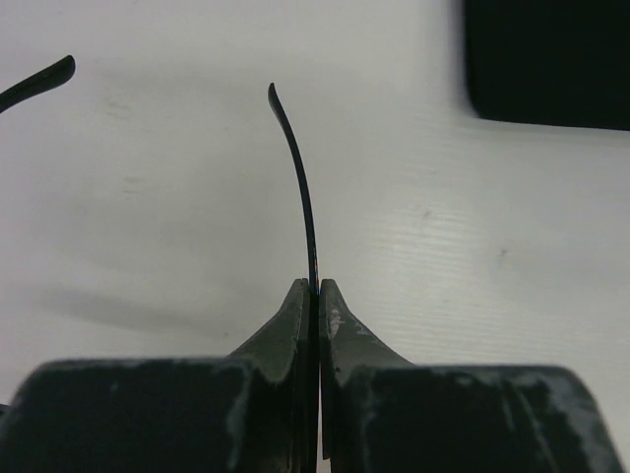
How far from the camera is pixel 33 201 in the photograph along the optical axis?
0.758 ft

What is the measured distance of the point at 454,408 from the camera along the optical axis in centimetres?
3.1

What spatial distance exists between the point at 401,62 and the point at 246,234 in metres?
0.140

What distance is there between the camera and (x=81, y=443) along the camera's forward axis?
0.029m

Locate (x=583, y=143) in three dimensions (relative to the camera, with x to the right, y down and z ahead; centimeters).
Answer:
(15.5, -5.5, 22.5)

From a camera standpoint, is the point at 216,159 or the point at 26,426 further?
the point at 216,159

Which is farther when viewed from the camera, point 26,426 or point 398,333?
point 398,333

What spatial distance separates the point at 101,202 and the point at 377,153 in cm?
16.8

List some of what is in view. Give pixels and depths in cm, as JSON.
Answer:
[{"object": "sunglasses", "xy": [303, 187], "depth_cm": 22.7}]

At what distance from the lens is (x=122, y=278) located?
0.225m

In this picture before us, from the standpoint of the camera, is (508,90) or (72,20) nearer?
(508,90)

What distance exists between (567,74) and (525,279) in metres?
0.118

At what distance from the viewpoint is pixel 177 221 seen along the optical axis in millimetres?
227

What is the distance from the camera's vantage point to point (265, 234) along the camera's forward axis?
0.739 feet

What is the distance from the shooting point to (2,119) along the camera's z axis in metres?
0.237

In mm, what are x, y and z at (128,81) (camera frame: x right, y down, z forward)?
(-120, -96, 237)

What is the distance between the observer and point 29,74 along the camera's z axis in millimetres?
240

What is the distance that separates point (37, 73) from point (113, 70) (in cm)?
4.9
